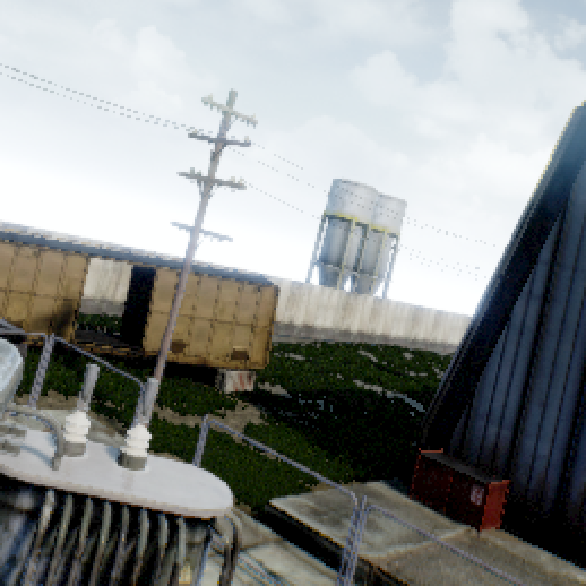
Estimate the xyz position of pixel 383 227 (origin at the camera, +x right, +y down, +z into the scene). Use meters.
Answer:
(8.20, -6.61, 69.00)

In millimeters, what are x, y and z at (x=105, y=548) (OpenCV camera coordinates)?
(-2058, 2642, 8255)

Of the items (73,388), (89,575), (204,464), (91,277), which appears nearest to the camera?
(89,575)

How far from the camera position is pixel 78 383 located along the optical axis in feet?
75.3

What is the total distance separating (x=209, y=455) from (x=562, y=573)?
8.57 meters

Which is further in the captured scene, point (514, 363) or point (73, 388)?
point (73, 388)

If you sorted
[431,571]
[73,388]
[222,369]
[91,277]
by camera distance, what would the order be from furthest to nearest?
[91,277] > [222,369] > [73,388] > [431,571]

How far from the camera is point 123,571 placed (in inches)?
328

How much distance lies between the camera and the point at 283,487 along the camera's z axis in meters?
19.7

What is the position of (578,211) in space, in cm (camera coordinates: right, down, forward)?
(735, -230, 1963)

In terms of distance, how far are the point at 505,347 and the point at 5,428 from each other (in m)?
14.9

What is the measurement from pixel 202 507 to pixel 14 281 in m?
18.5

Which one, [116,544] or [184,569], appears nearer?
[116,544]

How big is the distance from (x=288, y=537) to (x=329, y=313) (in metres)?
37.1

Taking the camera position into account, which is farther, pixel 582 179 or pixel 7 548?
pixel 582 179

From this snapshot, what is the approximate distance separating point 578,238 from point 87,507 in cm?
1551

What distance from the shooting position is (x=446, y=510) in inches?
765

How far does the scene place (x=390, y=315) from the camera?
60.3m

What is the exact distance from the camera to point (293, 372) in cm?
3500

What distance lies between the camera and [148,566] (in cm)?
840

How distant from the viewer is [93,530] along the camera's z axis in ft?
26.9

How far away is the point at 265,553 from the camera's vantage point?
15450 mm

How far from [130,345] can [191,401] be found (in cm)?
370
